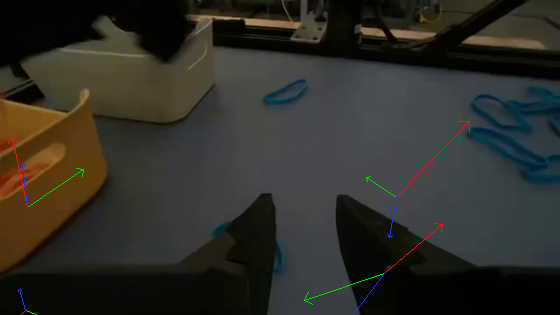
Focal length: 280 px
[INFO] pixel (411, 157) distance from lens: 277 mm
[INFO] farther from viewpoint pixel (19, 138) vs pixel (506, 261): Pixel (19, 138)
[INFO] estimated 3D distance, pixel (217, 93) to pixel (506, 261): 342 mm
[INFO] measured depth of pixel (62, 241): 207 mm
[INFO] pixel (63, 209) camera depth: 209 mm
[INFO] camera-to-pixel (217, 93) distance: 378 mm
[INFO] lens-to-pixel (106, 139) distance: 302 mm
